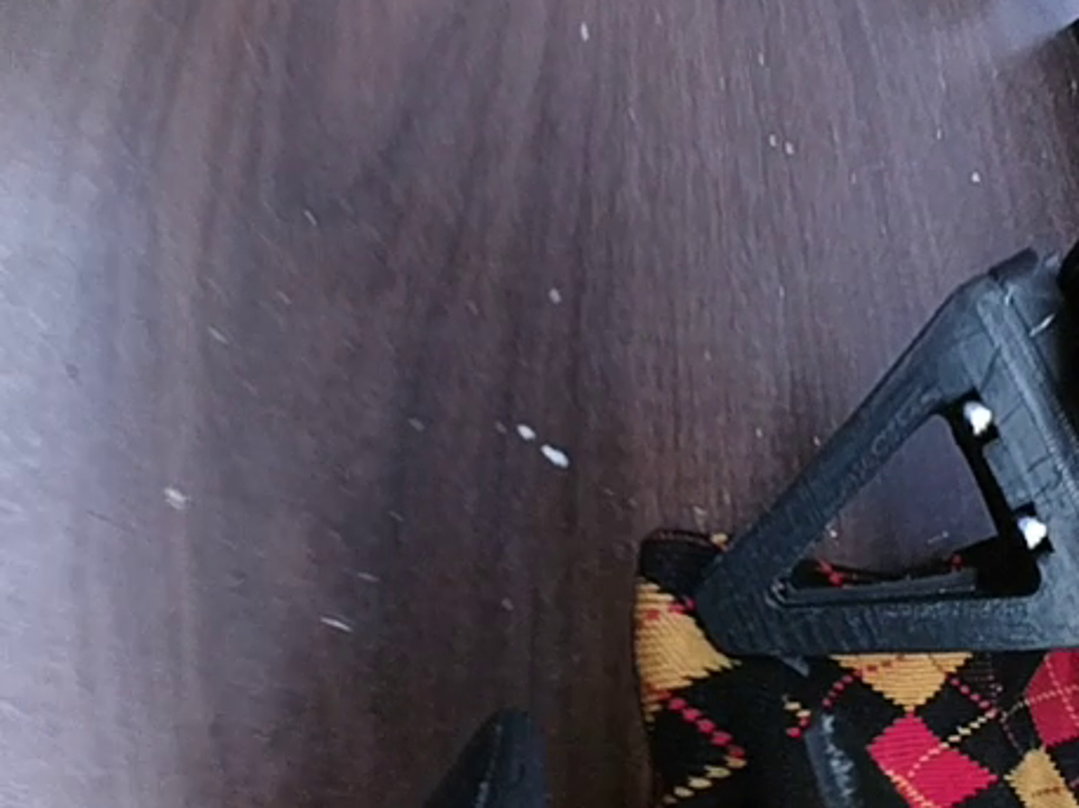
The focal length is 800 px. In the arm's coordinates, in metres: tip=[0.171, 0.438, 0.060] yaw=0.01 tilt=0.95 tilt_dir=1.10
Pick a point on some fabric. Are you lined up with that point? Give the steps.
Fabric: pixel (1000, 745)
Where the gripper would land if lowered straight down: (521, 713)
Offset right in the image ≈ 0.130 m
Offset up in the image ≈ -0.023 m
Image right, in the arm's axes = (cos(yaw), sin(yaw)) = (cos(0.01), sin(0.01)) = (1.000, 0.010)
Image up, in the arm's axes = (-sin(yaw), cos(yaw)) = (-0.010, 1.000)
Move = offset right * image right + offset up * image up = 0.130 * (1.000, 0.010) + (-0.023) * (-0.010, 1.000) = (0.130, -0.022) m
Goal = tip + move = (0.171, 0.438) + (0.130, -0.022) = (0.301, 0.416) m
Distance to move = sqrt(0.130^2 + (-0.022)^2) = 0.132 m
Lined up (within 0.02 m)? 0.132 >= 0.02, so no
